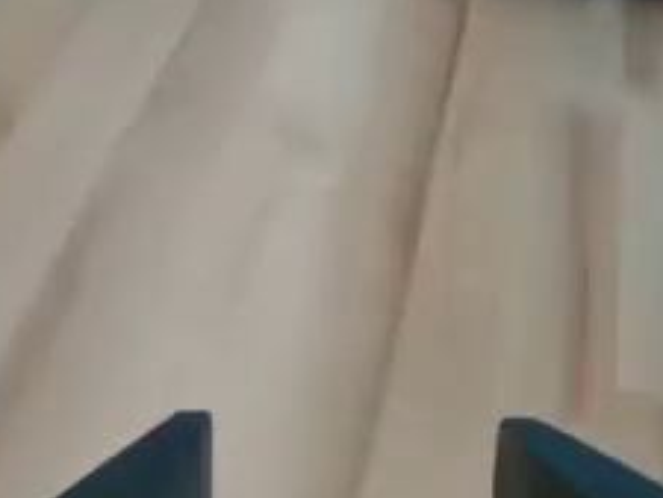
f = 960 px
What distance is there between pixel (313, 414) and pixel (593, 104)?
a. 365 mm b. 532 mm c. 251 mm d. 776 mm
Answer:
c
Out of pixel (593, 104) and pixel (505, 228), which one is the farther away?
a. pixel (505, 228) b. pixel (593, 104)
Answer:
b
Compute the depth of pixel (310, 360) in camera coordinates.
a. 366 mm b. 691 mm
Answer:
a
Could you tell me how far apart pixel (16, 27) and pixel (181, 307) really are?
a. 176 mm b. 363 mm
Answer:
a
